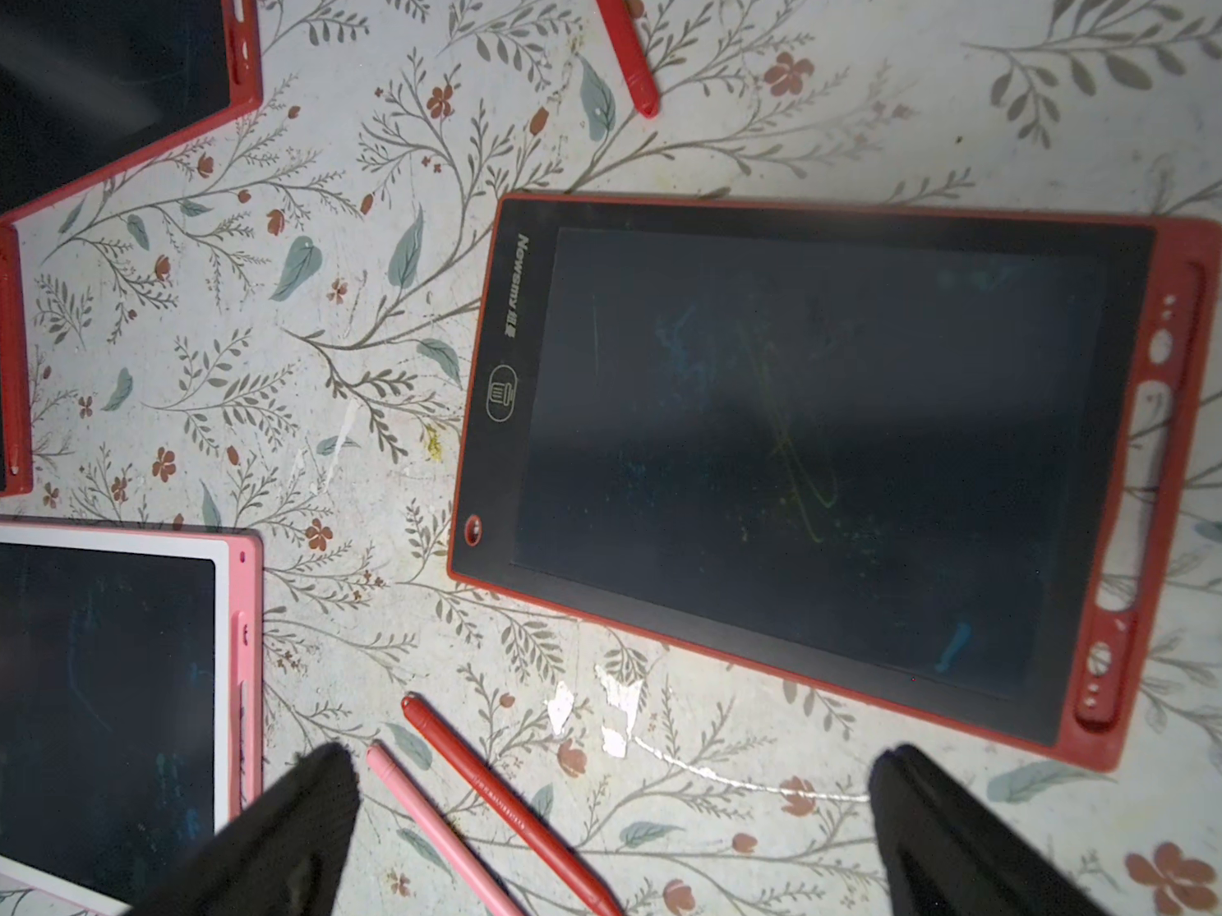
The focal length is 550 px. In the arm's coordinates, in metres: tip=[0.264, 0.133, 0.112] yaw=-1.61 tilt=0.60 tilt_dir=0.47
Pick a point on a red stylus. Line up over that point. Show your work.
Red stylus: at (514, 820)
Where the gripper would land: (716, 637)
Gap right in the picture ≈ -0.077 m
Gap up in the picture ≈ -0.072 m
Picture right, in the arm's axes = (cos(yaw), sin(yaw)) = (cos(-1.61), sin(-1.61)) = (-0.039, -0.999)
Picture up, in the arm's axes = (-sin(yaw), cos(yaw)) = (0.999, -0.039)
Move = gap right × picture right + gap up × picture up = -0.077 × (-0.039, -0.999) + (-0.072) × (0.999, -0.039) = (-0.069, 0.080) m
Goal = tip + move = (0.264, 0.133) + (-0.069, 0.080) = (0.195, 0.213) m
Distance to move = √((-0.069)² + 0.080²) = 0.106 m
Already lined up (within 0.02 m)? 0.106 ≥ 0.02, so no
